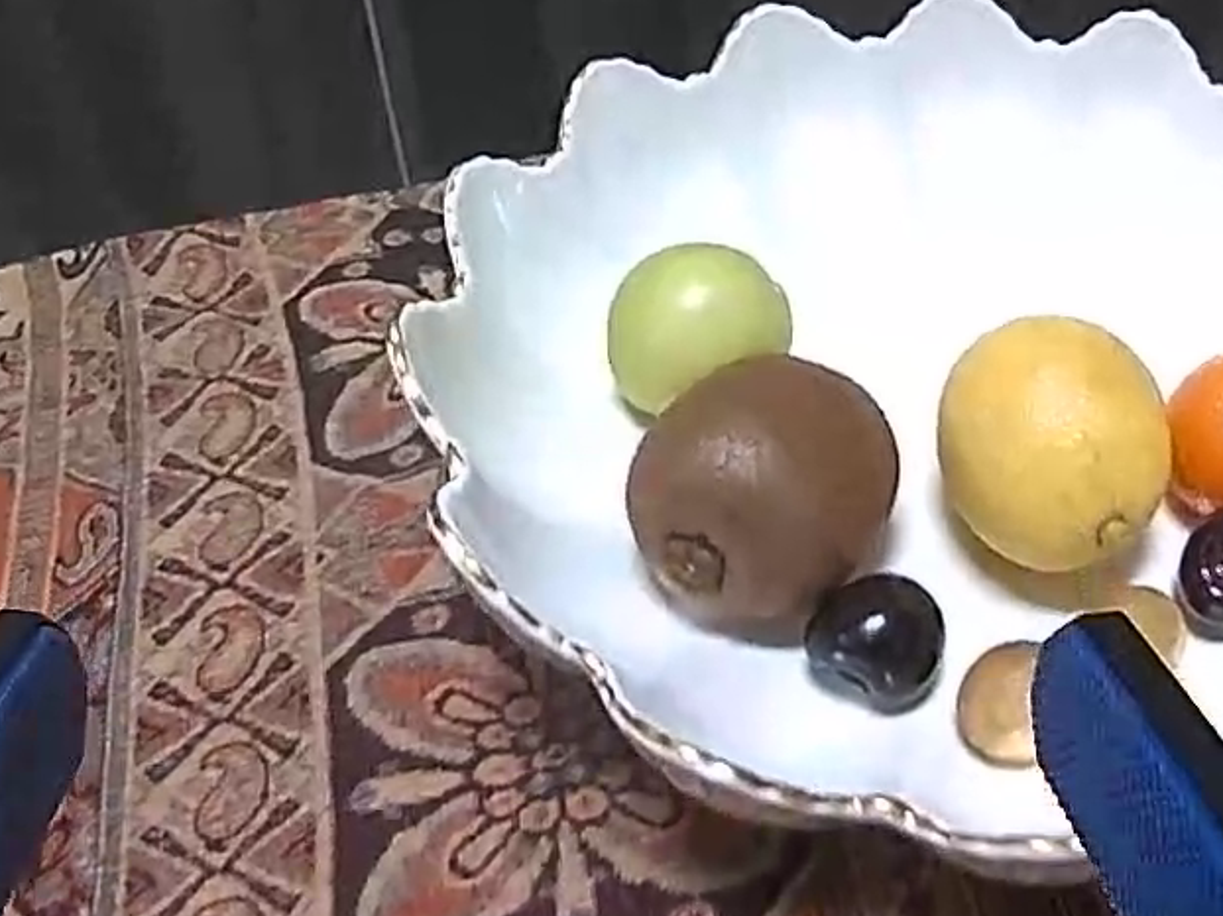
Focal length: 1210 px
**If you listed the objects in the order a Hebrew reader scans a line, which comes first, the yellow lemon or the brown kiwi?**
the yellow lemon

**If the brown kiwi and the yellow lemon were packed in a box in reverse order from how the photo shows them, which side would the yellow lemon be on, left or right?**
left

